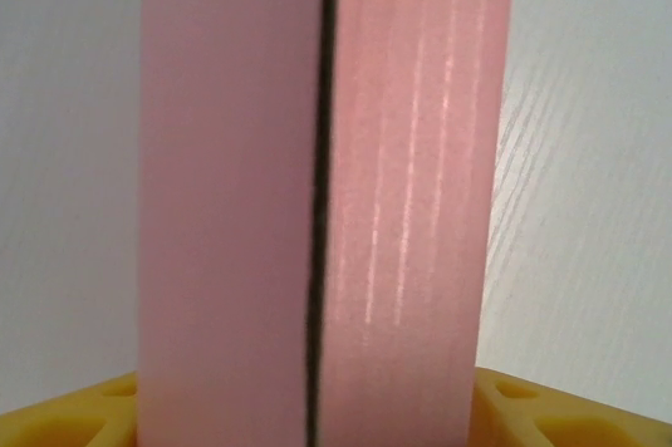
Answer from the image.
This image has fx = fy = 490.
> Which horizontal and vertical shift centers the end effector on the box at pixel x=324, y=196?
0.001 m left; 0.050 m up
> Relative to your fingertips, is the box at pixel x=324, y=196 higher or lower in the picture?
higher
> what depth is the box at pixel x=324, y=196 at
approx. 0.053 m
